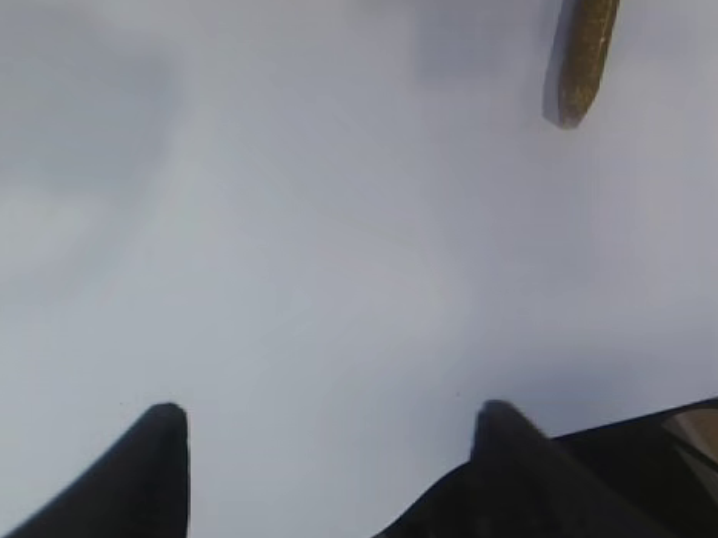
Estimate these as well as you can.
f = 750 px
**Question:** To center the gold glue pen on the gripper's axis, what sideways and vertical motion is required? Answer in a sentence.
**Answer:** For a straight-on approach to the gold glue pen, shift the end effector 9.4 cm right and 5.7 cm up.

**Question:** What's the remaining forward stroke to the gold glue pen? Answer in a sentence.
**Answer:** The remaining forward travel before the fingers are even with the gold glue pen is 17.8 cm.

